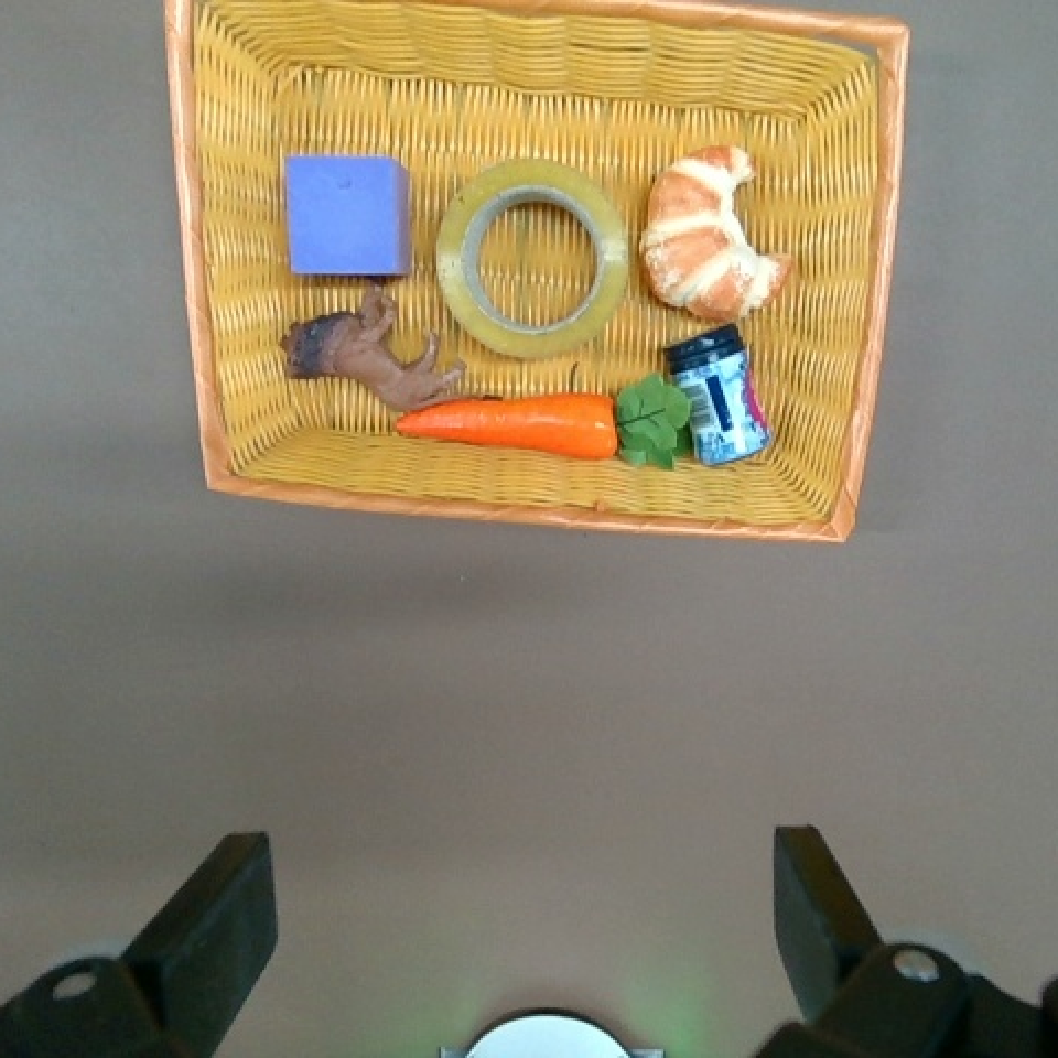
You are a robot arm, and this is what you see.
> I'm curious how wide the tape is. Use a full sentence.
The tape is roughly 11.1 cm across.
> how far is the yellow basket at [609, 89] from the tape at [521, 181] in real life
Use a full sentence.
The vector from the tape at [521, 181] to the yellow basket at [609, 89] has a length of 8.4 cm.
